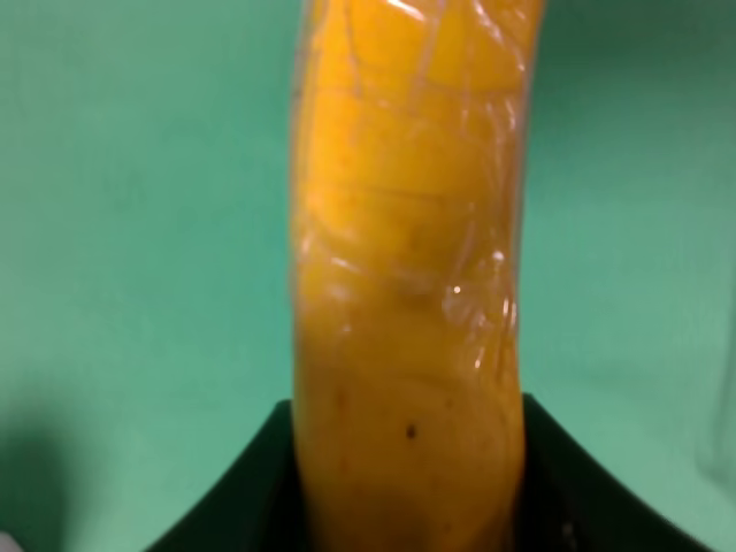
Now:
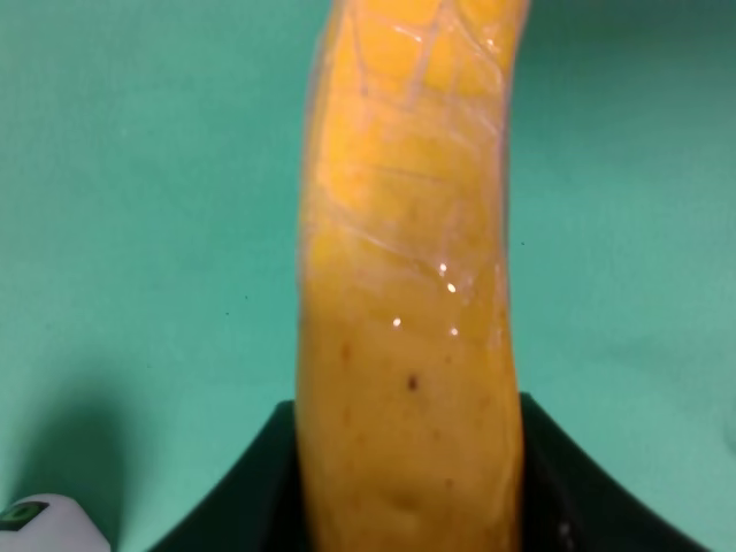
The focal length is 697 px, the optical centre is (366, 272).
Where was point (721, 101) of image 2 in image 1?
[701, 131]
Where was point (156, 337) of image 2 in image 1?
[107, 368]
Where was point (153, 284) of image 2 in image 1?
[104, 311]
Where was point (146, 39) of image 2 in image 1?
[99, 49]
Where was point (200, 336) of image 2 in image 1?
[155, 367]
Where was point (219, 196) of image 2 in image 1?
[177, 218]
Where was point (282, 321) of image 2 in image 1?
[243, 352]
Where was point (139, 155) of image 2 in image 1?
[90, 173]
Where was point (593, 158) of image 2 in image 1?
[571, 186]
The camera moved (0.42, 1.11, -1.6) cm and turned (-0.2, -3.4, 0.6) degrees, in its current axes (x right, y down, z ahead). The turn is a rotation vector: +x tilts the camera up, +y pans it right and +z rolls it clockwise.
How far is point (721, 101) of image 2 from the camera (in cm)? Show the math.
In image 1: (701, 131)
Lens distortion: small
Without the rotation = (701, 131) rotated by (0.2, 3.4, -0.6) degrees = (752, 120)
Parallax in x = 752 - 721 = 31 px
Pixels from centre = 752 - 366 = 386 px
Depth = (focal length × move right - pixels from centre × move ahead) / parallax = (697 × 0.42 - 386 × (-1.6)) / 31 = (292.74 - (-617.6)) / 31 = 910.34 / 31 = 29.4 cm
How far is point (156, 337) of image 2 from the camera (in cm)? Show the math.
In image 1: (107, 368)
Lens distortion: small
Without the rotation = (107, 368) rotated by (0.2, 3.4, -0.6) degrees = (154, 366)
Parallax in y = 366 - 337 = 29 px
Pixels from centre = 366 - 272 = 94 px
Depth = (focal length × move down - pixels from centre × move ahead) / parallax = (697 × 1.11 - 94 × (-1.6)) / 29 = (773.67 - (-150.4)) / 29 = 924.07 / 29 = 31.9 cm
